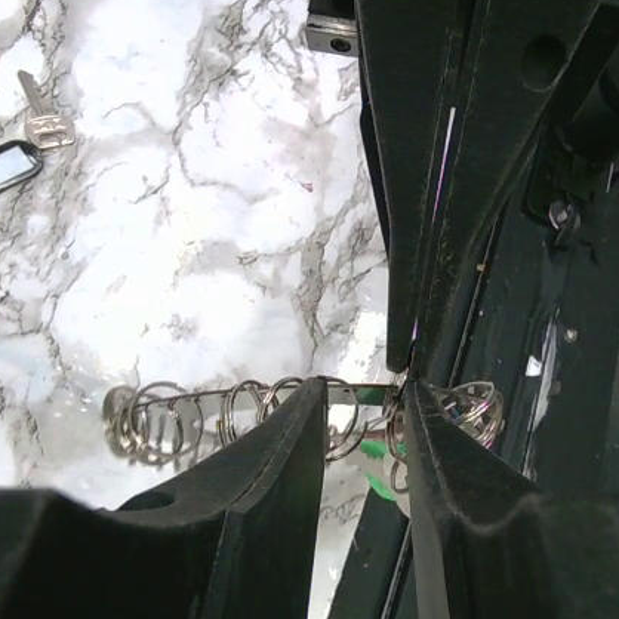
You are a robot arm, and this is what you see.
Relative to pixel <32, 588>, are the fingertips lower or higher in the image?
In the image, the fingertips appear higher than pixel <32, 588>.
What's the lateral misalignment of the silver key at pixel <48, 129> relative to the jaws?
Best guess: 7.7 inches left.
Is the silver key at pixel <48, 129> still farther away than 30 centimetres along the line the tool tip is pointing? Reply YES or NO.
NO
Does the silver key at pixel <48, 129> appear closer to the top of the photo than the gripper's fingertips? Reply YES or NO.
YES.
